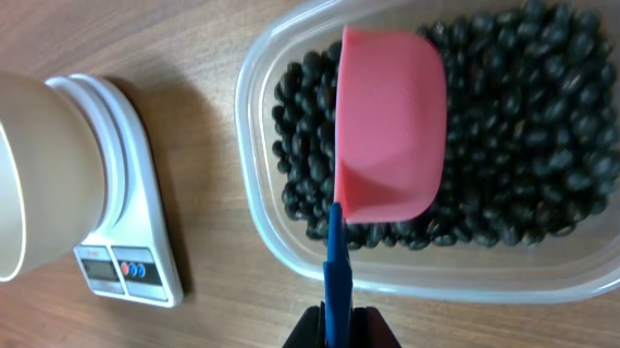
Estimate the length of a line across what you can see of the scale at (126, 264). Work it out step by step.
Actual span ≈ 21.7 cm
Opposite edges: (83, 74), (135, 301)
Span in pixels = √((135 - 83)² + (301 - 74)²) = 233 px
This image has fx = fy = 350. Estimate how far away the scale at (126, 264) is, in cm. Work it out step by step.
Distance from the camera = focal length · actual span / span in pixels = 350 · 21.7 / 233 = 32.6 cm
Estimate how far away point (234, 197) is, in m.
0.278
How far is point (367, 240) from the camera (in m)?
0.165
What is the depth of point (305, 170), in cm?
16.8
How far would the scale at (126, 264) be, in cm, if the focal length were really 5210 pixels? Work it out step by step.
Distance from the camera = focal length · actual span / span in pixels = 5210 · 21.7 / 233 = 485.2 cm
